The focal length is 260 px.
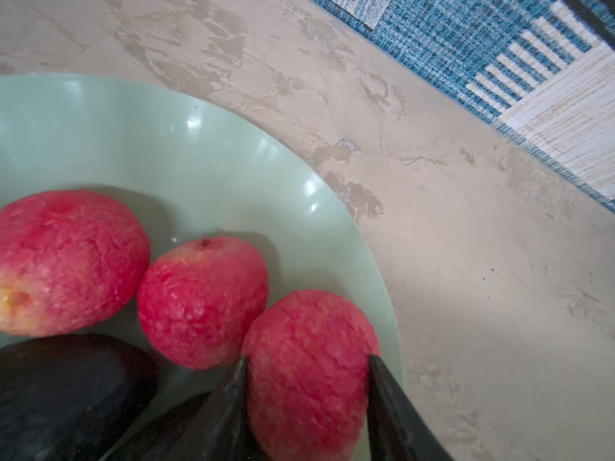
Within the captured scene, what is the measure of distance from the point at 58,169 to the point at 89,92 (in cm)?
3.3

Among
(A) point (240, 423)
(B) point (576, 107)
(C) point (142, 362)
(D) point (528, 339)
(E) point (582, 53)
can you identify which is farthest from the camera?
(B) point (576, 107)

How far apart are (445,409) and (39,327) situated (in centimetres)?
23.9

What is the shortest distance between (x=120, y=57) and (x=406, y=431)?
0.812 ft

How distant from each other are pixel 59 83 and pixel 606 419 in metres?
0.476

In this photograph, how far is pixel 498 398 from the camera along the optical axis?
0.702 ft

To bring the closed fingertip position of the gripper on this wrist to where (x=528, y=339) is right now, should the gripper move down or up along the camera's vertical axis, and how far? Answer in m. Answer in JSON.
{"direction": "down", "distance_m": 0.048}

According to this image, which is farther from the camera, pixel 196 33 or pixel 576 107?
pixel 576 107

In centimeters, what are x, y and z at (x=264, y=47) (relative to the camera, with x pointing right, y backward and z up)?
(-3.8, -22.9, 15.3)

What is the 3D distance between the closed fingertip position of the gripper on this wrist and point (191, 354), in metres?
0.045

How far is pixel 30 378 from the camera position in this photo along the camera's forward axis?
0.084m

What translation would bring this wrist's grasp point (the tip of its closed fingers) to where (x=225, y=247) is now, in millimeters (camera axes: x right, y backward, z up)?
(-37, -25, 42)

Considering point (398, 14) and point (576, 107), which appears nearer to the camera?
point (398, 14)

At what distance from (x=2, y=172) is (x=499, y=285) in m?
0.349

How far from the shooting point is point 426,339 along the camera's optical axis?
20.4 centimetres

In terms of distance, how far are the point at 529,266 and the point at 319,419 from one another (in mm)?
311

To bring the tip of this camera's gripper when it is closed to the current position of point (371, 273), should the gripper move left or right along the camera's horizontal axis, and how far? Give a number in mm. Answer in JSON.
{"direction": "right", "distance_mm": 32}

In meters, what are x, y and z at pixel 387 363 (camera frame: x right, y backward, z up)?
(0.037, -0.121, -0.058)

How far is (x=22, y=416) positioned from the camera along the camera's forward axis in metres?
0.079

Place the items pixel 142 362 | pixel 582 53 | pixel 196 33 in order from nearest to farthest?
pixel 142 362
pixel 196 33
pixel 582 53

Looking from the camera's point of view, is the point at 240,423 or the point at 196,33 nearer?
the point at 240,423

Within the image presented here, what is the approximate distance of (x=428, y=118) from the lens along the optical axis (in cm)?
28.8

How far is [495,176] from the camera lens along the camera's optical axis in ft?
1.000

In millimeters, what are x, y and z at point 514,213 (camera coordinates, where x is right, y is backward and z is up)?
(239, -299, 19)

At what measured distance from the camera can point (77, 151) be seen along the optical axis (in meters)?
0.110

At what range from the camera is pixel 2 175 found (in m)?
0.101

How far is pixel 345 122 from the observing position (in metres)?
0.239
